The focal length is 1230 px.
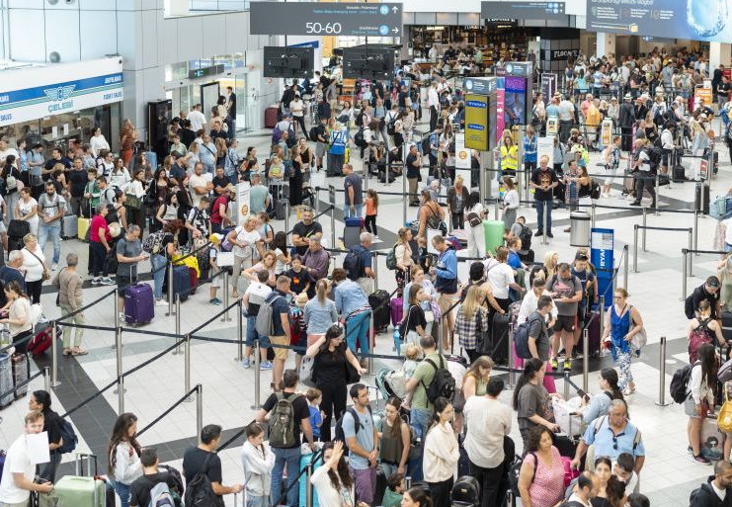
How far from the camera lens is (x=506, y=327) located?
14.4m

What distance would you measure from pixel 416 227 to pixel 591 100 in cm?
1400

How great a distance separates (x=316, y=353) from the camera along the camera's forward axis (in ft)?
39.6

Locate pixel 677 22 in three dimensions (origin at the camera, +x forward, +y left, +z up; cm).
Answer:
(4427, -1118, 830)

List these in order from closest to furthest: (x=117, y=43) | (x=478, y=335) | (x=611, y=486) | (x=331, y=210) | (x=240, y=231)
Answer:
(x=611, y=486) → (x=478, y=335) → (x=240, y=231) → (x=331, y=210) → (x=117, y=43)

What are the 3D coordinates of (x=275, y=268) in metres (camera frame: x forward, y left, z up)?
(15.64, 1.15, -0.19)

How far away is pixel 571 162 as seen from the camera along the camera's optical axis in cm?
2260

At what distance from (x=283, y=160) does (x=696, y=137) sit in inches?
375

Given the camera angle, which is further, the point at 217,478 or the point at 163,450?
the point at 163,450

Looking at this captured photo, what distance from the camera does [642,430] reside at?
1294 centimetres

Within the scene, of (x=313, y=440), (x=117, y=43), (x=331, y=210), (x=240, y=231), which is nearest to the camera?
(x=313, y=440)

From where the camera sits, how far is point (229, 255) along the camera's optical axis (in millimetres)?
17069

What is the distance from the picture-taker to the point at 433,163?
27.5 meters

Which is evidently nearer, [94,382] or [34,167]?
[94,382]

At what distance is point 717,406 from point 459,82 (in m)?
34.7

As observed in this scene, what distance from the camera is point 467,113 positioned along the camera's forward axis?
23399mm

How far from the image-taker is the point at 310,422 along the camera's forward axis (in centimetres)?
1095

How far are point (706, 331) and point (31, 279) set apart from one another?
8477 millimetres

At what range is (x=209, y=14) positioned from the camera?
3308 centimetres

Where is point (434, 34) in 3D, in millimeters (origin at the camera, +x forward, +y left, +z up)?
(57551, -3180, 10231)

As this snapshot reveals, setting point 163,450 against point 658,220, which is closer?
point 163,450

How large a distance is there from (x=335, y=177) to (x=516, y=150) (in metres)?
5.37

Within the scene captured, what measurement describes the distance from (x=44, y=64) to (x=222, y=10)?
9286 millimetres
